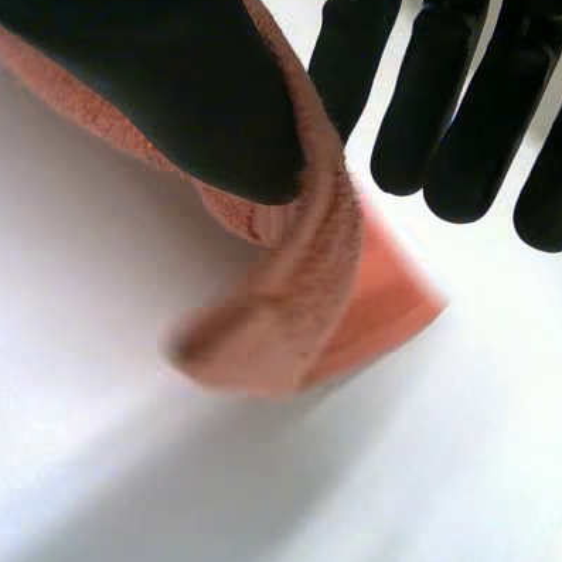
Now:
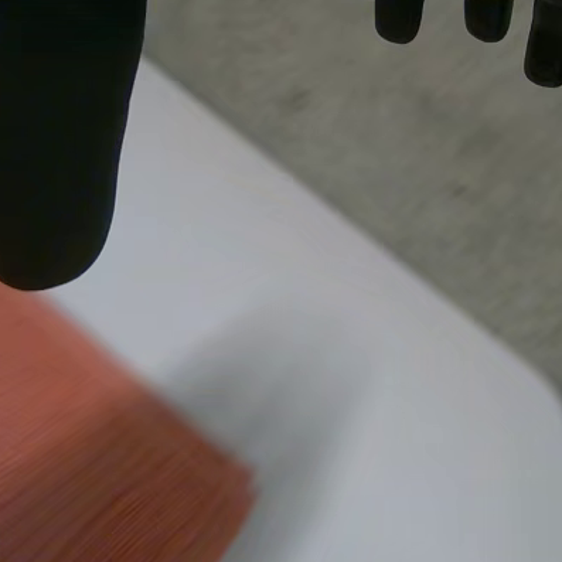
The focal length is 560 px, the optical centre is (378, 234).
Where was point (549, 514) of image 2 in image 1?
out of view
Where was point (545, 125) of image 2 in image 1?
out of view
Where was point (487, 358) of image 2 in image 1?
out of view
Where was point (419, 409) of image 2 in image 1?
out of view
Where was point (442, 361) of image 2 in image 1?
out of view
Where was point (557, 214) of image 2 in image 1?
out of view
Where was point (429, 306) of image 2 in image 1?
out of view
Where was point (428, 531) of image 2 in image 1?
out of view
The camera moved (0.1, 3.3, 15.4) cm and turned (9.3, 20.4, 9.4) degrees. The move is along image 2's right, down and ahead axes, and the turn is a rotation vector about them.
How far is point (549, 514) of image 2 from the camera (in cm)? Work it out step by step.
In image 1: out of view, so can't triangulate
Estimated depth ~ 43.5 cm
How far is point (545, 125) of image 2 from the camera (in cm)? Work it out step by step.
In image 1: out of view, so can't triangulate
Estimated depth ~ 57.1 cm
